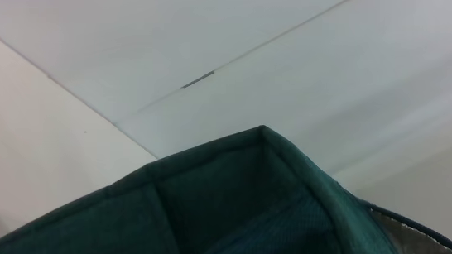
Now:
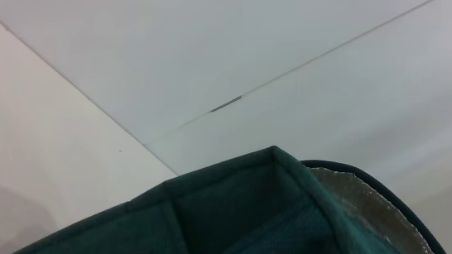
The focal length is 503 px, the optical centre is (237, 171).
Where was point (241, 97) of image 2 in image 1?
[213, 72]
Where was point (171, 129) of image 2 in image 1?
[142, 107]
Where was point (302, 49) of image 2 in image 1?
[277, 19]
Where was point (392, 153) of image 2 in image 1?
[373, 125]
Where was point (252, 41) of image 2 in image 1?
[222, 12]
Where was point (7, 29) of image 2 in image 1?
out of view
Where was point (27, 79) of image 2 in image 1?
out of view
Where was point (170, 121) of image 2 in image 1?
[140, 98]
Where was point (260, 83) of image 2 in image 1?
[234, 56]
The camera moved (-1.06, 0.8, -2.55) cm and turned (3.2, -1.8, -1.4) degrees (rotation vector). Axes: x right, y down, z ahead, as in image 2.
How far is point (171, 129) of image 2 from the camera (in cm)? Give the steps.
Same point in image 1: (142, 107)
Lens distortion: small
Corrected for the turn = (142, 107) rotated by (-3.2, 1.8, 1.4) degrees = (160, 134)
Disparity in x = 160 - 171 = -11 px
Pixels from centre = 160 - 237 = -77 px
Depth = (focal length × move right - pixels from centre × move ahead) / disparity = (503 × (-1.06) - (-77) × (-2.55)) / (-11) = (-533.18 - 196.35) / (-11) = -729.53 / (-11) = 66.3 cm
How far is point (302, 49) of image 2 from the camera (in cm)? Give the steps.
Same point in image 1: (277, 19)
Lens distortion: small
Corrected for the turn = (277, 19) rotated by (-3.2, 1.8, 1.4) degrees = (296, 50)
Disparity in x = 296 - 302 = -6 px, too small to triangulate
Estimated depth ≈ 59.1 cm
